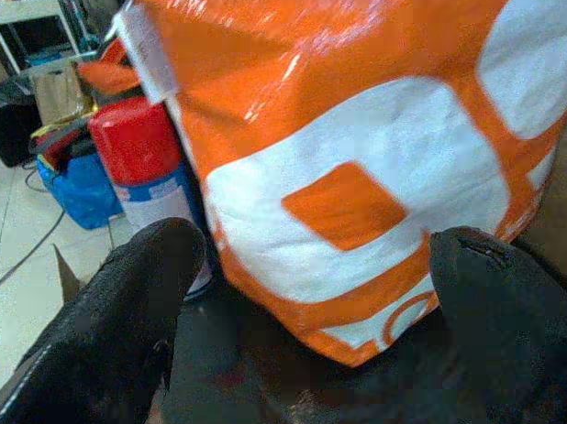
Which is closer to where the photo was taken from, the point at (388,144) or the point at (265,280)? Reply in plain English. The point at (388,144), by the look of it.
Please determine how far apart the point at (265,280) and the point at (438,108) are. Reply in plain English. About 177 millimetres.
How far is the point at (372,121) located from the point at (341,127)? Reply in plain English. My estimate is 20 millimetres.
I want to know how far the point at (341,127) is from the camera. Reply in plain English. Depth: 224 millimetres.
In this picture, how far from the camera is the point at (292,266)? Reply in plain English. Maybe 278 millimetres.
